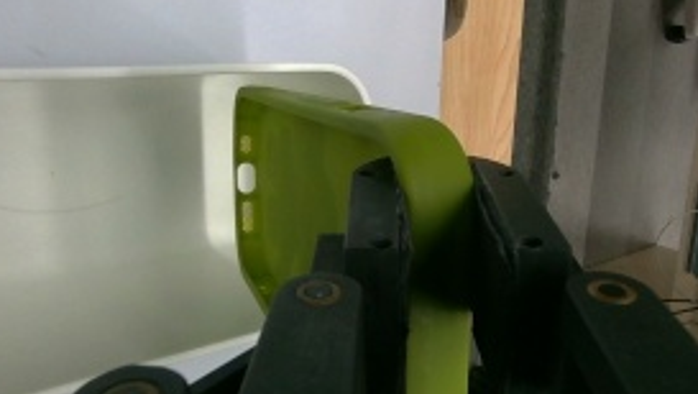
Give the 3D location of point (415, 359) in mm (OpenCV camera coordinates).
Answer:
(11, 27, 93)

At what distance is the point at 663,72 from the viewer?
1606 mm

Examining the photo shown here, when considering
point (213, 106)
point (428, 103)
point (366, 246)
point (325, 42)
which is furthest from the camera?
point (428, 103)

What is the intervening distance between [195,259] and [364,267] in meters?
0.218

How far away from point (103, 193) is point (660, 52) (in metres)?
1.731

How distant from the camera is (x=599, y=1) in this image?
1368 millimetres

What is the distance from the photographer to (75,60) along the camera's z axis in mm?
236

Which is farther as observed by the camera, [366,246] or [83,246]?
[83,246]

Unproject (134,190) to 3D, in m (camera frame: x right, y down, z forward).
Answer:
(-0.098, -0.003, 0.260)

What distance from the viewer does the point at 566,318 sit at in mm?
69

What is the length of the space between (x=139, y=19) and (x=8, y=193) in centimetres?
9.0

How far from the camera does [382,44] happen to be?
319 mm

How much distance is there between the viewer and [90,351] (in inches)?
7.76

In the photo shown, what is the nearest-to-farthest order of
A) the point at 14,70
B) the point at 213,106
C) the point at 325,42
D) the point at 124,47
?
1. the point at 14,70
2. the point at 124,47
3. the point at 213,106
4. the point at 325,42

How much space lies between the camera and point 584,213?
152.6 cm

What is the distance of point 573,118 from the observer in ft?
4.622

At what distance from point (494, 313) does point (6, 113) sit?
0.220 metres

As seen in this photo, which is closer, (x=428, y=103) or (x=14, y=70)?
(x=14, y=70)

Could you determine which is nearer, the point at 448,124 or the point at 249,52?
the point at 249,52

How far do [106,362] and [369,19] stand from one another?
0.216 m

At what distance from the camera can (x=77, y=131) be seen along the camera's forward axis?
242mm

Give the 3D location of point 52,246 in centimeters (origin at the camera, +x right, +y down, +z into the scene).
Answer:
(-12.7, 2.1, 24.6)

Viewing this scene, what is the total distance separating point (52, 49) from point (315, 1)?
0.127m
